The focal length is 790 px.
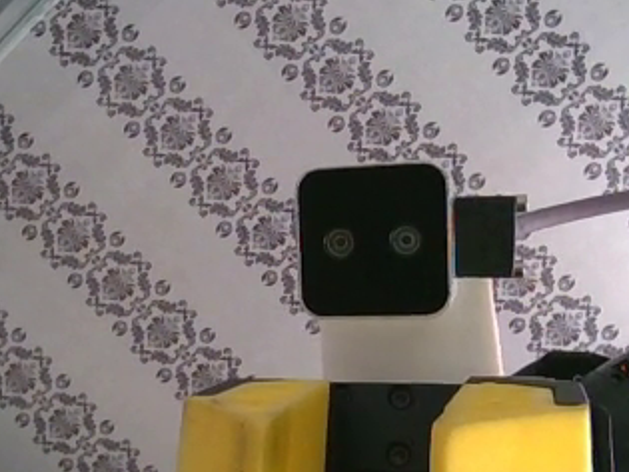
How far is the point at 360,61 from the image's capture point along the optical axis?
69.0cm

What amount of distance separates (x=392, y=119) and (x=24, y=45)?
329 millimetres

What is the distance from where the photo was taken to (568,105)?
0.689 m

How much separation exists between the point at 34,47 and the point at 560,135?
462 mm

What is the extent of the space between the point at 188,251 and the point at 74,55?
0.198 metres

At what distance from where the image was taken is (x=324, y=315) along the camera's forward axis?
219mm

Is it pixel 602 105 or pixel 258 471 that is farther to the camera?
pixel 602 105

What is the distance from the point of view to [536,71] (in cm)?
68.7

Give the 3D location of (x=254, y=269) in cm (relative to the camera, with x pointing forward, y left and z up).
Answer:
(70.6, 5.4, -3.0)

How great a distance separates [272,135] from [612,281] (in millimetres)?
323

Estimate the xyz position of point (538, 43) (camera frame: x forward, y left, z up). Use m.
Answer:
(0.685, -0.186, 0.160)

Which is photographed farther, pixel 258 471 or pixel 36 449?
pixel 36 449

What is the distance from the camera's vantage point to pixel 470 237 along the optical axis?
213 mm

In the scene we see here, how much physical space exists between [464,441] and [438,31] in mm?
605

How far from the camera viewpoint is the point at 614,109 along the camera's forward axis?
2.256 feet

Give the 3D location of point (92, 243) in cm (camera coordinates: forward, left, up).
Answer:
(70.7, 20.2, -0.7)

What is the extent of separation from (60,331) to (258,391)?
58.8 cm

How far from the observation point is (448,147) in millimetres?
694

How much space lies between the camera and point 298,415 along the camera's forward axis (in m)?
0.155

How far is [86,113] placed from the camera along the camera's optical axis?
0.698 m
